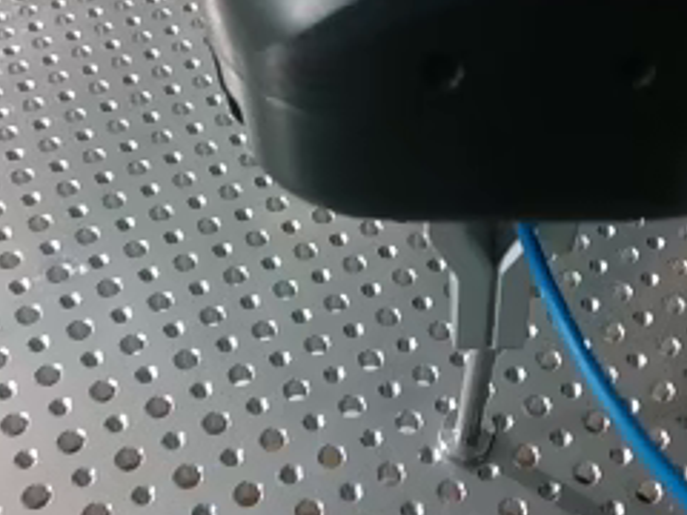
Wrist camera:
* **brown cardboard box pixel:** brown cardboard box not visible
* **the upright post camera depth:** 0.27 m
